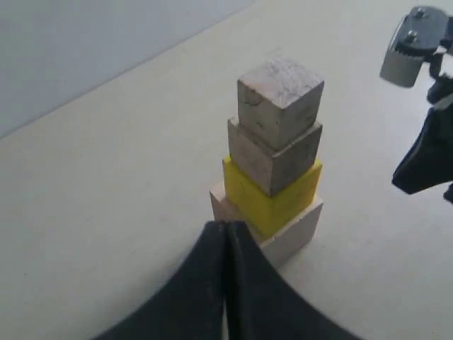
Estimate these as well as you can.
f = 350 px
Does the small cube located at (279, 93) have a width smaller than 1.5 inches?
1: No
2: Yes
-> 1
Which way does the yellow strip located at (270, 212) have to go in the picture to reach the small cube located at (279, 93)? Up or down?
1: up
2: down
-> 1
